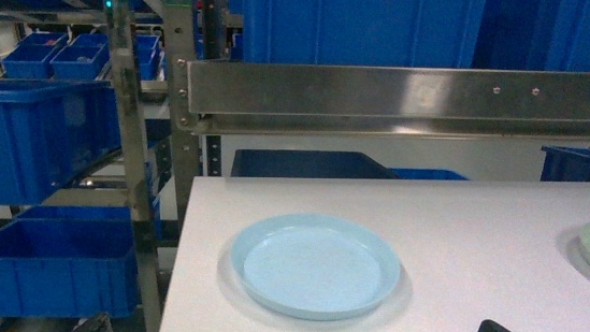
1. What direction, left or right, puts the gripper in line with the pale blue plate at pixel (316,266)?
right
2. What is the depth value of the pale blue plate at pixel (316,266)? Measure in centimetres. Just the number.
48.3
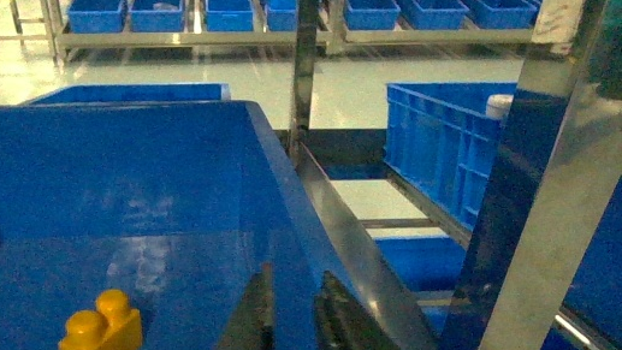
3. What direction, left or right, puts the gripper in line with the yellow block?
left
4. What is the depth value of the yellow block? Measure in centimetres. Just the number.
37.7
